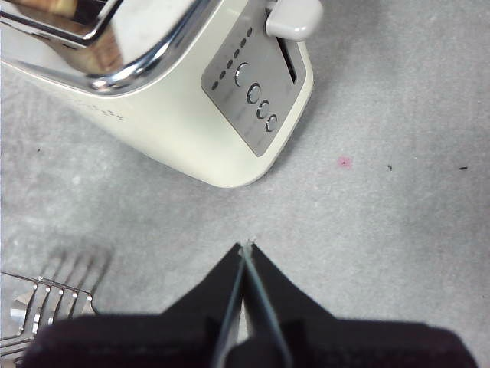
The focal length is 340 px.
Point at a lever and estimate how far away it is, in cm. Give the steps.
Position in the image: (292, 17)
Edges: (266, 21), (321, 21)
Size in pixels = 321 − 266 = 55 px
Physical size ≈ 3.1 cm
Distance = focal length × physical size / size in pixels = 340 × 3.1 / 55 = 19.2 cm
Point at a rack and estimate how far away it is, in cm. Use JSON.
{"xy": [38, 307], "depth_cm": 36.7}
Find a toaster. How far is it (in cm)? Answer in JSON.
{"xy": [154, 115], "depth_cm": 19.3}
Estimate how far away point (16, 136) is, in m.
0.466
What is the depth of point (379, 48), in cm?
32.9
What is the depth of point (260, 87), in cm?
23.4
